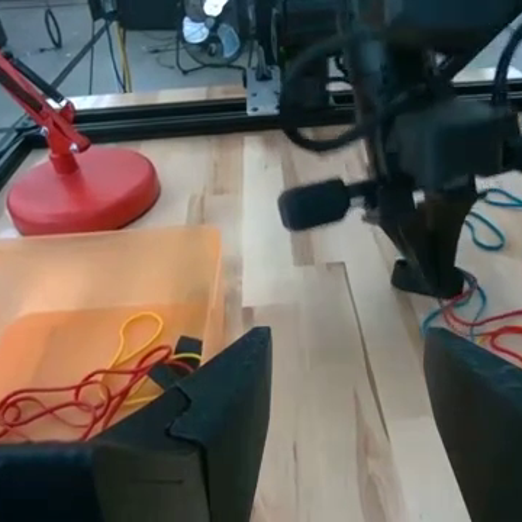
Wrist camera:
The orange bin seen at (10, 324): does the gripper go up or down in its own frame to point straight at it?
Down
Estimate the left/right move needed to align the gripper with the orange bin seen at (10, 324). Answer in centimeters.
Left by 23.8 centimeters
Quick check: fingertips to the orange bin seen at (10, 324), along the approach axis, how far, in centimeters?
22.2 centimeters
